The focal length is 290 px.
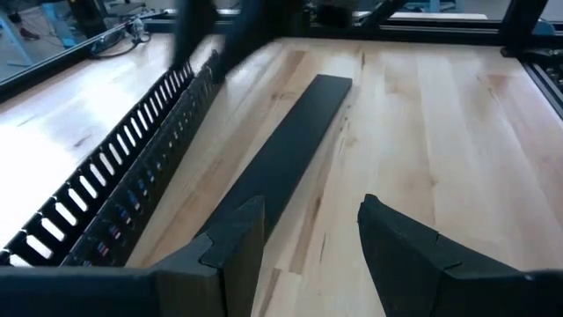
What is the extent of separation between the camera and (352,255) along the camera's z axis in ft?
0.678

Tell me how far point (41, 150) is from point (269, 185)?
11.09 inches

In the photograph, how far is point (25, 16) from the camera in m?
3.368

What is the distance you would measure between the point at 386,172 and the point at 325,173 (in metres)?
0.056

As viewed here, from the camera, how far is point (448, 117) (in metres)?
0.324

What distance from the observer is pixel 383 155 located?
28.3 centimetres

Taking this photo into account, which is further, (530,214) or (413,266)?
(530,214)

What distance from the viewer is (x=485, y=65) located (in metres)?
0.415

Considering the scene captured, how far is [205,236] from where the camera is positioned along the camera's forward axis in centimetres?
7.2

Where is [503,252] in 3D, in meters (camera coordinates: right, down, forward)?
(0.157, 0.065, 0.200)

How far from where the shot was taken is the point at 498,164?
26.4 centimetres

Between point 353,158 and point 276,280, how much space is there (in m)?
0.141

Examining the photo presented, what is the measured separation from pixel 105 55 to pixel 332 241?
0.559 metres

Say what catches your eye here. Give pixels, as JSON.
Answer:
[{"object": "cables", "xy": [121, 214]}]

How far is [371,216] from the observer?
9.0 cm

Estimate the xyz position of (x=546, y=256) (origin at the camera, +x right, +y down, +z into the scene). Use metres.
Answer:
(0.183, 0.066, 0.196)

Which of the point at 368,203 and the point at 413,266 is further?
the point at 368,203

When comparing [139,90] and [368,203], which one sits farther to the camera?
[139,90]
